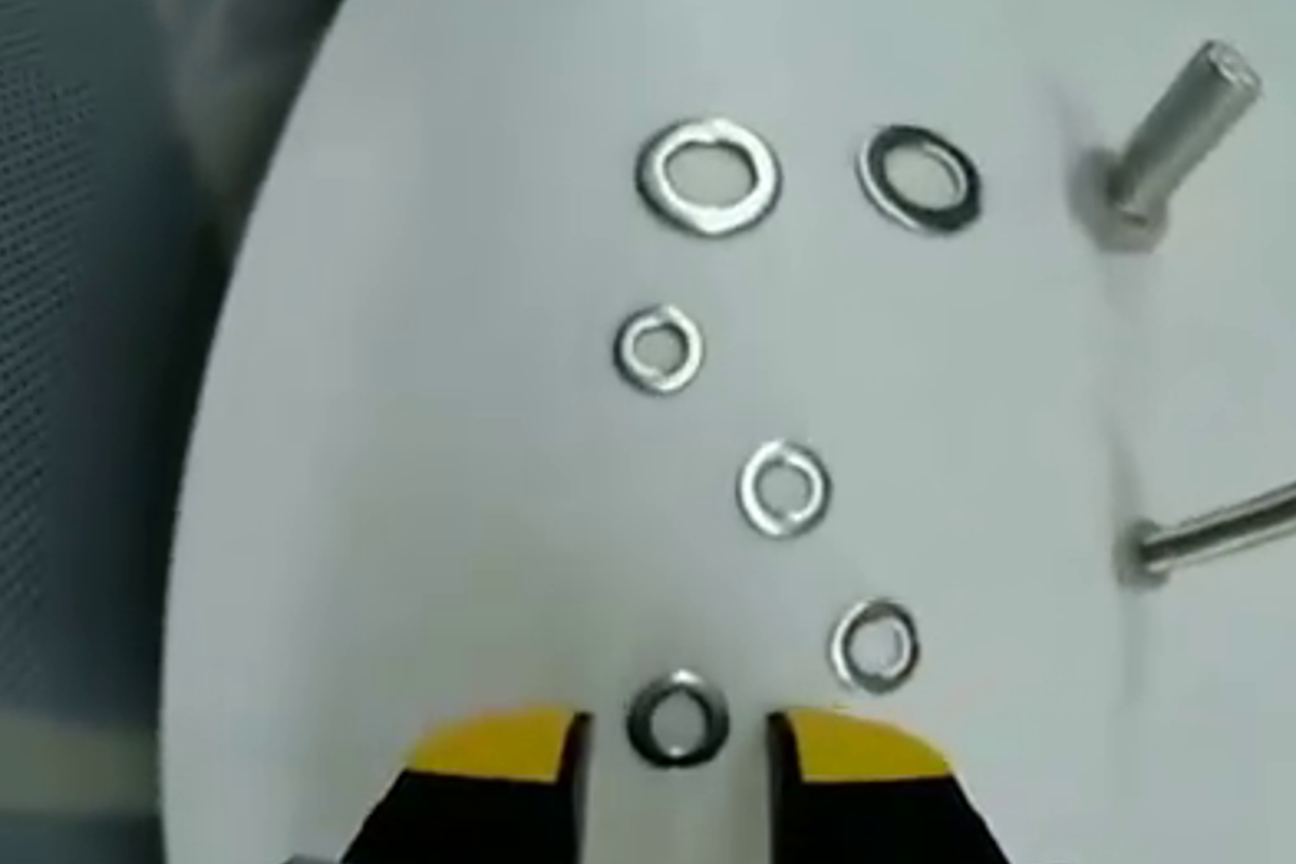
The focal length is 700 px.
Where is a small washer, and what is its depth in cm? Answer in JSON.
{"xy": [710, 130], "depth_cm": 17.2}
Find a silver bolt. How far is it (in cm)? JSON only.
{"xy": [1159, 549], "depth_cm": 12.6}
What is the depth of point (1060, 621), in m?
0.130
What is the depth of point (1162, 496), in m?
0.140
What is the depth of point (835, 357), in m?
0.150
